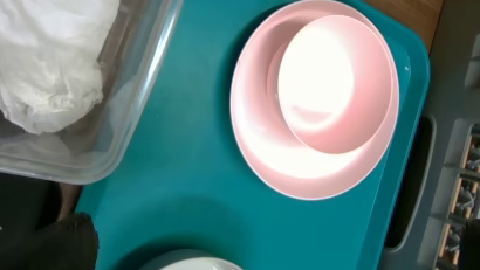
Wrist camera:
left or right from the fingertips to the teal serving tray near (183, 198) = Left.
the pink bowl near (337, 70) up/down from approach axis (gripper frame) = Down: 69 mm.
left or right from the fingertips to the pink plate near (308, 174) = Right.
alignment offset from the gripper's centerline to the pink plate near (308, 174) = Right: 27 mm; down: 154 mm.
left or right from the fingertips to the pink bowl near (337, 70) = Right.
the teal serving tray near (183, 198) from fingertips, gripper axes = Left: 81 mm; down: 143 mm; forward: 179 mm.
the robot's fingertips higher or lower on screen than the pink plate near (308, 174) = Lower.
